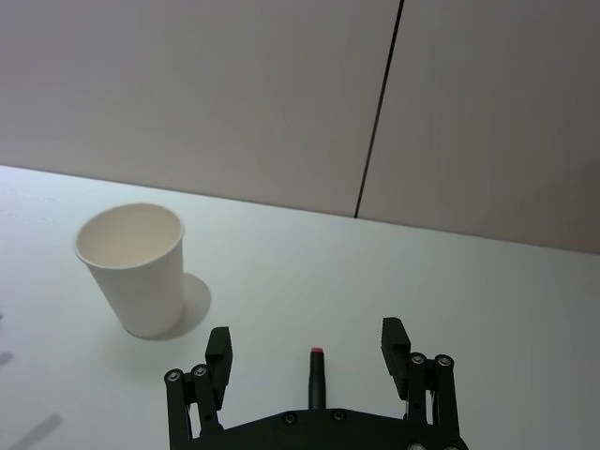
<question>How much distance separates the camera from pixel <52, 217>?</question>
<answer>Roughly 50.1 centimeters from the viewpoint.</answer>
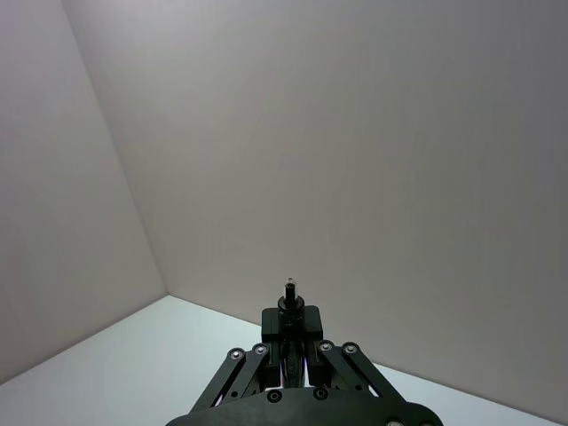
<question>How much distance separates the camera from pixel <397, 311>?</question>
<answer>Roughly 47.8 centimeters from the viewpoint.</answer>
